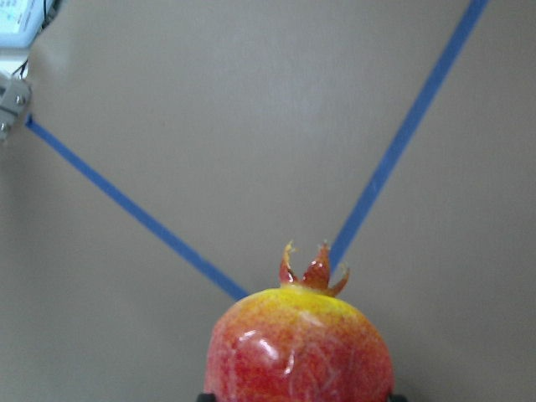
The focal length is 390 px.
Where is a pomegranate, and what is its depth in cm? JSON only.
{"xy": [299, 353], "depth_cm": 12.8}
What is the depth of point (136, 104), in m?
0.37
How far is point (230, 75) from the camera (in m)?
0.34
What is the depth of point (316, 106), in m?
0.30
